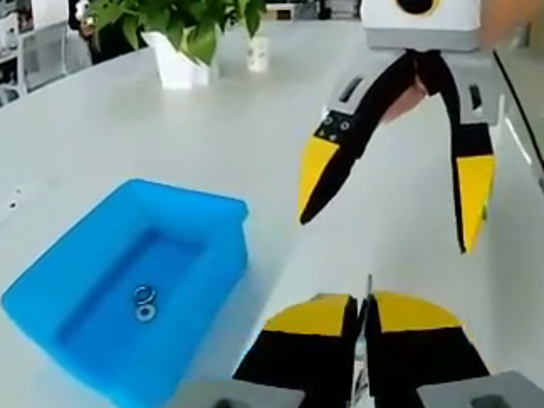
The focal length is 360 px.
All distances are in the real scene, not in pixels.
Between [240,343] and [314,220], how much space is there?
0.457 ft

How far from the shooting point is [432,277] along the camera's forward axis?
243mm

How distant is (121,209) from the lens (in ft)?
0.946

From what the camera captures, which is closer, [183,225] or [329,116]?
[329,116]

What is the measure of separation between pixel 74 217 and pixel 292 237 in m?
0.239

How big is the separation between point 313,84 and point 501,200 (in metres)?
0.462

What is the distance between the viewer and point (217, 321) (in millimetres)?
237

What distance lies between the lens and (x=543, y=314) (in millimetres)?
188

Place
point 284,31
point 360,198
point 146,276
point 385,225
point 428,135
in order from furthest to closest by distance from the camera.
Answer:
point 284,31, point 428,135, point 360,198, point 385,225, point 146,276

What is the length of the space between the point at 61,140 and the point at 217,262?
0.457 meters

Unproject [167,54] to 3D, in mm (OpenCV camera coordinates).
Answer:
(-229, -290, 666)

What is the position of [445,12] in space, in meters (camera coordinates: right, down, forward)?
(0.097, -0.109, 0.164)

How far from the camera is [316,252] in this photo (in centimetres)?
28.5

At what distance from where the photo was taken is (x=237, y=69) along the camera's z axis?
0.815 meters

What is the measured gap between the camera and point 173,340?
0.625 ft

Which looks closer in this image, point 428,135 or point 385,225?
point 385,225

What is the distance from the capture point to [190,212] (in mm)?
283

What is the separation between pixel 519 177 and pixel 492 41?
181 millimetres

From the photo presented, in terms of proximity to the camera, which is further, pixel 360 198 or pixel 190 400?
pixel 360 198

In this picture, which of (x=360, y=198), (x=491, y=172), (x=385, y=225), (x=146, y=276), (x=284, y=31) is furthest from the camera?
(x=284, y=31)

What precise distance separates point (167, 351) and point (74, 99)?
0.739 m

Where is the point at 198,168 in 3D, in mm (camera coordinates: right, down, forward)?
(-88, -39, 417)

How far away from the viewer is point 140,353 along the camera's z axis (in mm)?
160
